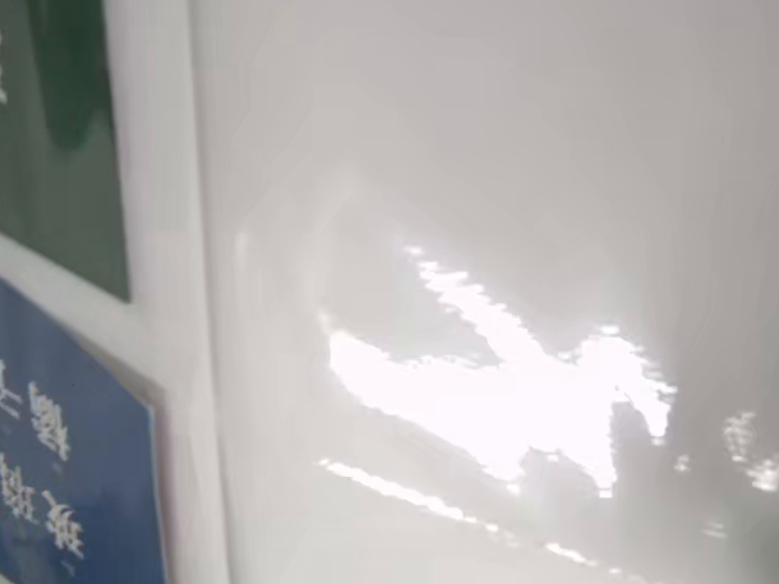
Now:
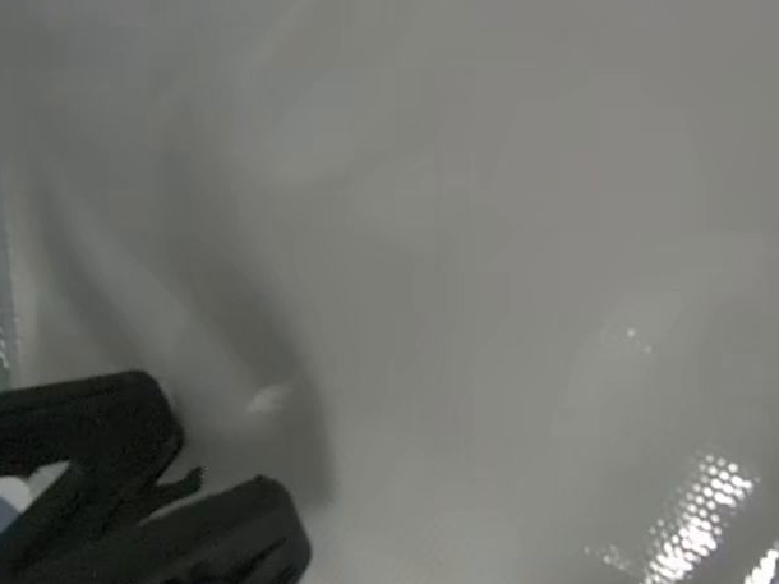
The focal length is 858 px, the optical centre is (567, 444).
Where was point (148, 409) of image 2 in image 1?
moved
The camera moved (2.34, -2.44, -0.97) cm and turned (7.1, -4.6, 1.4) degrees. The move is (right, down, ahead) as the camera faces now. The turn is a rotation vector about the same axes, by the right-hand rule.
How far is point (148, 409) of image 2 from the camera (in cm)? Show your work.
Match in image 1: it moved, so can't triangulate
Depth ≈ 13.0 cm
